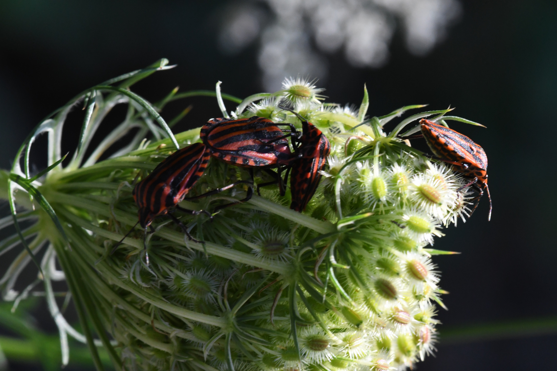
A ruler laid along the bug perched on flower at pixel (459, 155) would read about 1.3 cm.
